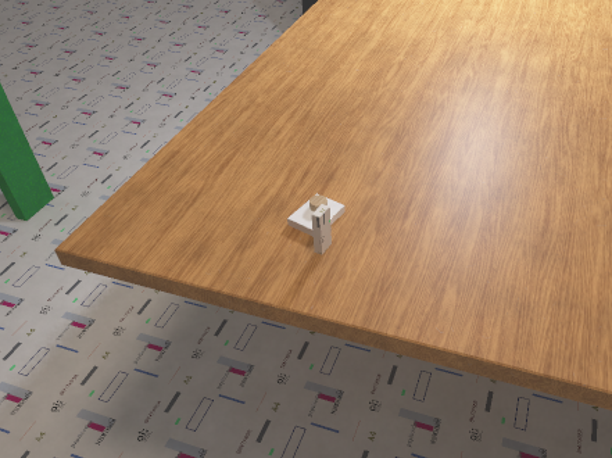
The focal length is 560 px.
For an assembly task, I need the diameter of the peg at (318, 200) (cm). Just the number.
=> 2.3
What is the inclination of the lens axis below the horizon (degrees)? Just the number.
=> 41
